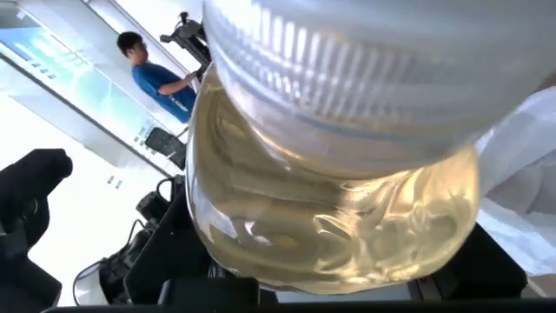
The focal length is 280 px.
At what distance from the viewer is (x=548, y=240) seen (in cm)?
30.7

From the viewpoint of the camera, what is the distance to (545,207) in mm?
398

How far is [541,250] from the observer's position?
0.309m

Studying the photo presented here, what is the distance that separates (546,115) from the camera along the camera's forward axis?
1.412 ft

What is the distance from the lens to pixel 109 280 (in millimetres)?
498

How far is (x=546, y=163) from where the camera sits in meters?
0.429

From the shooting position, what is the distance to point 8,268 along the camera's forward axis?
0.210 meters
